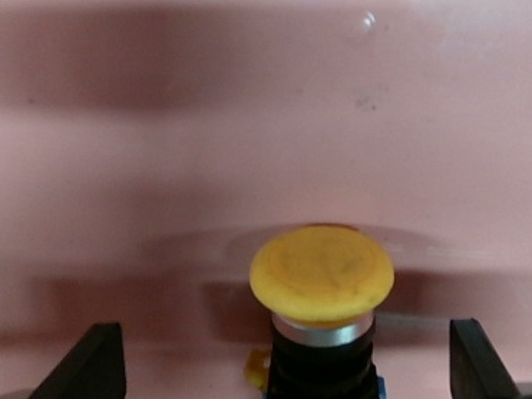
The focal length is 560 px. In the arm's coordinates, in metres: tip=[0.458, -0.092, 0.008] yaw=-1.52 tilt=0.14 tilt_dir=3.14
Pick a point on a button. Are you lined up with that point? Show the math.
Button: pixel (323, 283)
Spot straight below the gripper: (287, 335)
Gap right in the image ≈ 0.010 m
Gap up in the image ≈ 0.027 m
Image right, in the arm's axes = (cos(yaw), sin(yaw)) = (cos(-1.52), sin(-1.52)) = (0.051, -0.999)
Image up, in the arm's axes = (-sin(yaw), cos(yaw)) = (0.999, 0.051)
Move = gap right · image right + gap up · image up = 0.010 · (0.051, -0.999) + 0.027 · (0.999, 0.051) = (0.027, -0.009) m
Target = tip + move = (0.458, -0.092) + (0.027, -0.009) = (0.485, -0.101) m
Length of the move = √(0.027² + (-0.009)²) = 0.028 m
Lined up (within 0.02 m)? 0.028 ≥ 0.02, so no
